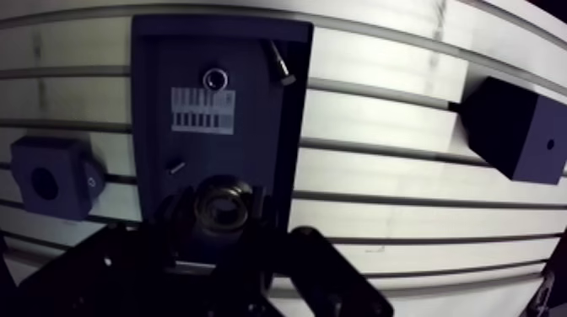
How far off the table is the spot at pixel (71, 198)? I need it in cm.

2.5 cm

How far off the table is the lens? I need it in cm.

24.9 cm

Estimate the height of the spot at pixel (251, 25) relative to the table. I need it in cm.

3.0 cm

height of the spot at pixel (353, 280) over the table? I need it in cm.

17.7 cm

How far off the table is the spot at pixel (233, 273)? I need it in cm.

17.7 cm

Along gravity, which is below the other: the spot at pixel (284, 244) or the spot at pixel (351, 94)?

the spot at pixel (351, 94)

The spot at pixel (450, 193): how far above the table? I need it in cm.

0.0 cm

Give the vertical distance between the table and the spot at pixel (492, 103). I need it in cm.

2.3 cm

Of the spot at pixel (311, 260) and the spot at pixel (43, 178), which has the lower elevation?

the spot at pixel (43, 178)

